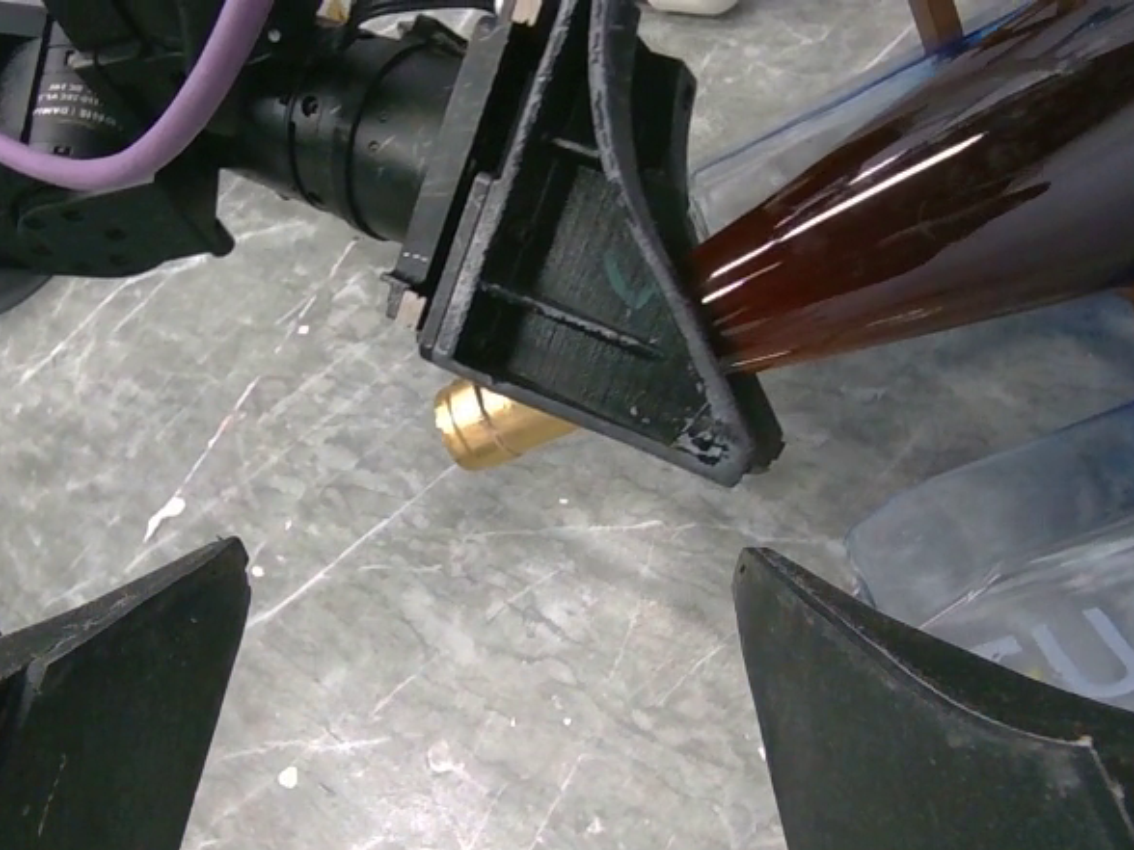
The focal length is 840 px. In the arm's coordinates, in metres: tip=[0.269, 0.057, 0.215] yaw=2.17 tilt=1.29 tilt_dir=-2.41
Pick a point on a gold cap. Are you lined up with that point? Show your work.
Gold cap: pixel (488, 425)
Spot straight below the gripper: (719, 696)
Offset right in the picture ≈ -0.030 m
Offset up in the picture ≈ 0.058 m
Picture right, in the arm's axes = (cos(yaw), sin(yaw)) = (cos(2.17), sin(2.17)) = (-0.564, 0.826)
Picture up, in the arm's axes = (-sin(yaw), cos(yaw)) = (-0.826, -0.564)
Move = offset right × picture right + offset up × picture up = -0.030 × (-0.564, 0.826) + 0.058 × (-0.826, -0.564) = (-0.031, -0.057) m
Target = tip + move = (0.269, 0.057) + (-0.031, -0.057) = (0.238, 0.000) m
Length of the move = √((-0.031)² + (-0.057)²) = 0.065 m
Lined up (within 0.02 m)? 0.065 ≥ 0.02, so no
